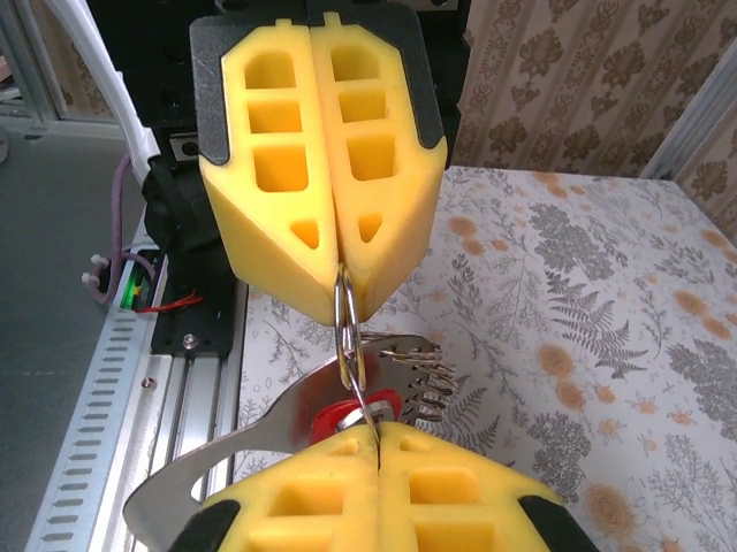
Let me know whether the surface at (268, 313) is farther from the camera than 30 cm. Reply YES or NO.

YES.

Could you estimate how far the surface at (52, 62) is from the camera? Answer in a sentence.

That's 59.8 cm.

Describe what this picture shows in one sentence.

Two pairs of yellow gripper fingers hold linked metal rings above a table with a floral-patterned surface, where a metal utensil and something red can be seen.

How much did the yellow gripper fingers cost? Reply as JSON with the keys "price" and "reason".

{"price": null, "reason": "The photo can't show what the gripper fingers cost."}

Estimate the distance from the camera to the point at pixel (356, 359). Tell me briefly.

9.0 cm.

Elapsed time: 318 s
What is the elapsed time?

318 seconds

